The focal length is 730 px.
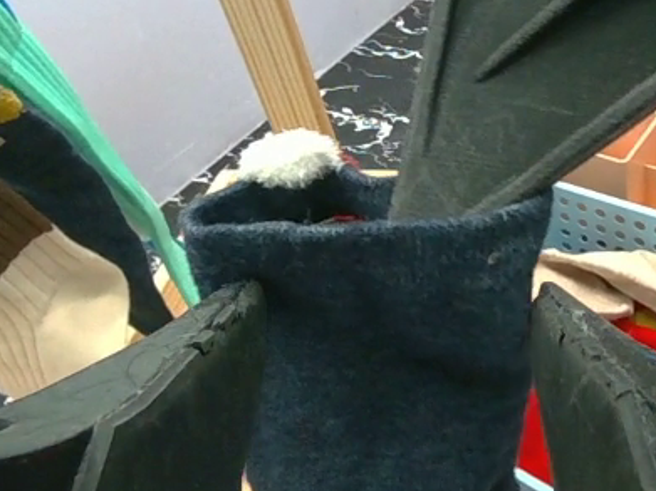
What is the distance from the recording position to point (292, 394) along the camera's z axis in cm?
15.1

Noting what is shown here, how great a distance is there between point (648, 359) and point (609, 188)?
0.47 meters

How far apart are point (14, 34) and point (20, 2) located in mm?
359

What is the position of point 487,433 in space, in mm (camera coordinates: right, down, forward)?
(33, 39, 149)

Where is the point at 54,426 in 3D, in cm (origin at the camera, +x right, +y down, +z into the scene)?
(-2.7, 1.8, 7.7)

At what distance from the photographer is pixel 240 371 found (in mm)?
129

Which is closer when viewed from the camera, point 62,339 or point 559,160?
point 559,160

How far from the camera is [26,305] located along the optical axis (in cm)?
33.1

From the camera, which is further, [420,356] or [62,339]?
[62,339]

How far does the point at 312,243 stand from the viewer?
13.1 centimetres

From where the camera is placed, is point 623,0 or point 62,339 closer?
point 623,0

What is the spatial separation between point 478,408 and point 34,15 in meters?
0.62

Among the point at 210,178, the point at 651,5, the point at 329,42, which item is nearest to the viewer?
the point at 651,5

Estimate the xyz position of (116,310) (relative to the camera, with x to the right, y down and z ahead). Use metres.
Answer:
(-0.100, 0.031, 0.362)

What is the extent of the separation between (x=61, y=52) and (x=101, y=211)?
15.25 inches

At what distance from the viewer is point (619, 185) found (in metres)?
0.52

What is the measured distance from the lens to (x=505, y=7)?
128mm

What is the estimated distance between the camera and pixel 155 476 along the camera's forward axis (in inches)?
3.49

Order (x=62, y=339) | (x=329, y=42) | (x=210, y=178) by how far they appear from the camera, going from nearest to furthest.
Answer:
1. (x=62, y=339)
2. (x=210, y=178)
3. (x=329, y=42)

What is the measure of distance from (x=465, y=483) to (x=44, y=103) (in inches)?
10.24

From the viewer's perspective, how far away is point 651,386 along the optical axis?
0.281ft

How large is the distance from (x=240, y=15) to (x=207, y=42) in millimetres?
260

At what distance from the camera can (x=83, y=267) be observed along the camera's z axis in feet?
1.13
